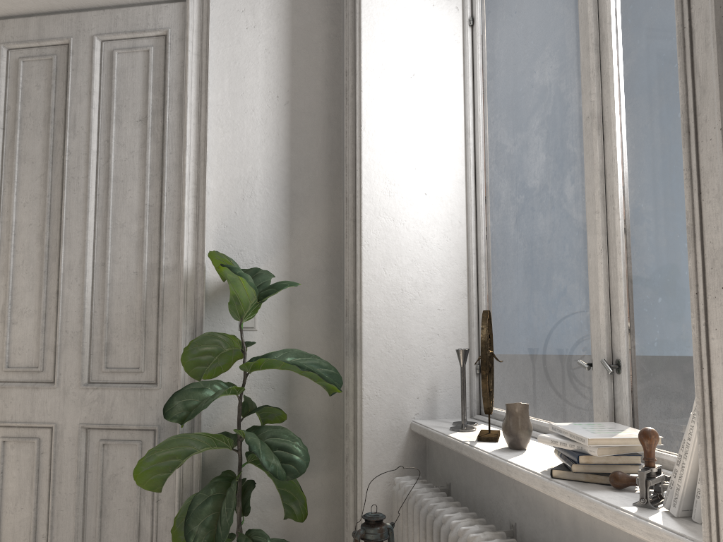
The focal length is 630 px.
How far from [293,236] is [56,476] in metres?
1.48

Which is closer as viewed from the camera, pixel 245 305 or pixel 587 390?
pixel 587 390

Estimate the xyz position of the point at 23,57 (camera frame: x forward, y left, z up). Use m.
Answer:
(2.98, 1.61, 1.04)

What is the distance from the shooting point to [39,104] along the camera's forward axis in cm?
295

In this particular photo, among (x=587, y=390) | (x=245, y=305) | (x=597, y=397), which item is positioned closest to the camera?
(x=597, y=397)

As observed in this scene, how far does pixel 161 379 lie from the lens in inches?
106

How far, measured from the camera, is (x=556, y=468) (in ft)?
4.89

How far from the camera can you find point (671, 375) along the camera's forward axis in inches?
60.0

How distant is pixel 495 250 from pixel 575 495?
4.14 feet

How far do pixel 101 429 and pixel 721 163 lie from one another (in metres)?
2.69

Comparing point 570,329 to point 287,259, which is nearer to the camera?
point 570,329

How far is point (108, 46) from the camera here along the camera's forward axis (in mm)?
2916

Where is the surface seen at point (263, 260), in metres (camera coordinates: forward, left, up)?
(2.81, 0.44, 0.07)

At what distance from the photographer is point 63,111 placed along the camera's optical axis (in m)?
2.92

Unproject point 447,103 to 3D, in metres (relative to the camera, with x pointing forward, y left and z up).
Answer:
(2.69, -0.37, 0.74)

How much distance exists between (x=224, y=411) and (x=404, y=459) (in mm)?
808

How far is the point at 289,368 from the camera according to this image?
2.37m

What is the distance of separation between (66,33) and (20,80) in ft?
1.03

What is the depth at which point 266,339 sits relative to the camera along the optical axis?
9.11ft

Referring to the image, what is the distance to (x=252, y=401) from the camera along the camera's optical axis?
2.51m

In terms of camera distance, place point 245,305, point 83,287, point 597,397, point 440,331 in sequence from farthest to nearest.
point 83,287, point 440,331, point 245,305, point 597,397

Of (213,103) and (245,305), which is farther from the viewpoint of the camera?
(213,103)

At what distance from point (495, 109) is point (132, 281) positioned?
173cm
